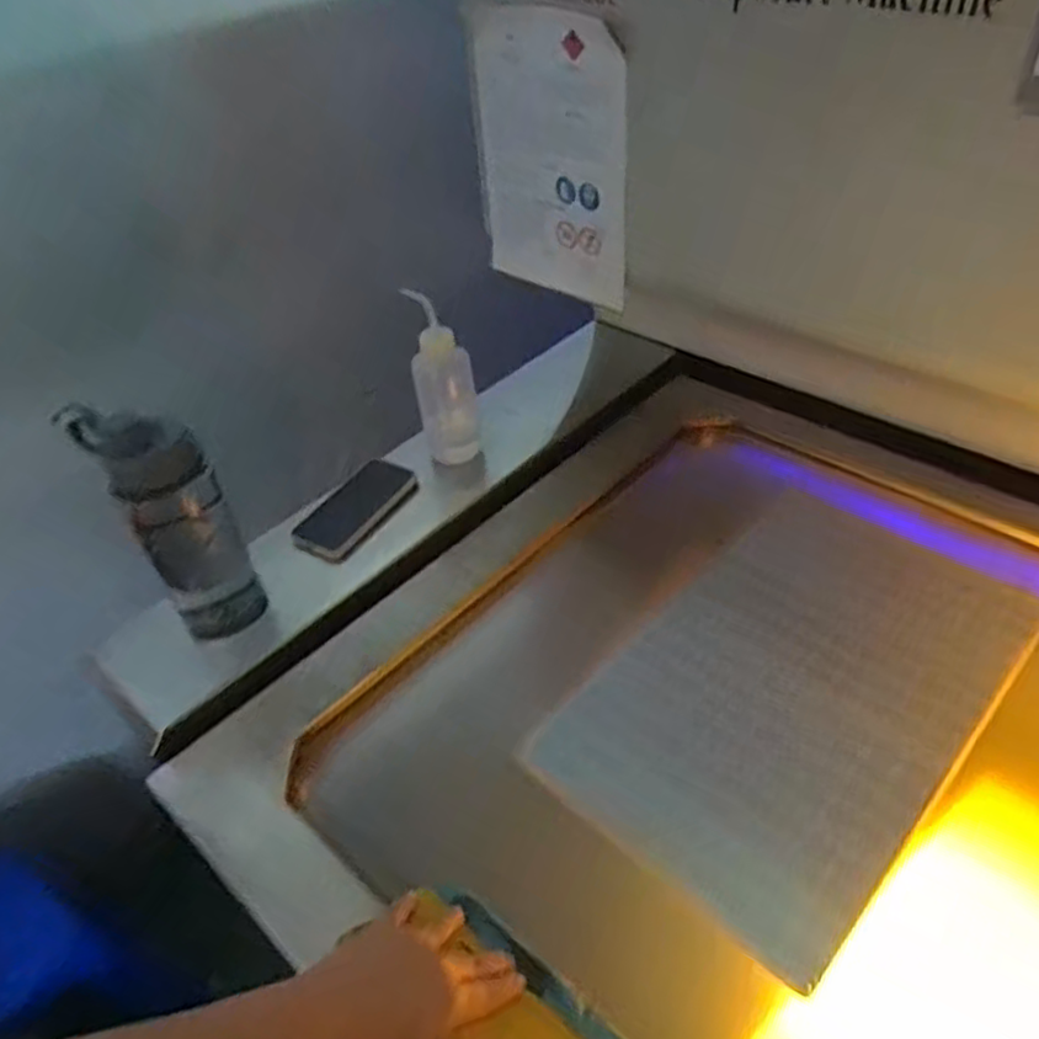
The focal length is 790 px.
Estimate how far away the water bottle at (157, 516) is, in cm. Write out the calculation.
Opposite edges: (77, 403), (228, 636)
Real size ≈ 27.1 cm
Apparent size = √((228 - 77)² + (636 - 403)²) = 278 px
Distance = focal length × real size / apparent size = 790 × 27.1 / 278 = 77.0 cm
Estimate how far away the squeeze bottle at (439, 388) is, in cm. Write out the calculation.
Opposite edges: (423, 293), (452, 466)
Real size ≈ 20.5 cm
Apparent size = √((452 - 423)² + (466 - 293)²) = 175 px
Distance = focal length × real size / apparent size = 790 × 20.5 / 175 = 92.5 cm
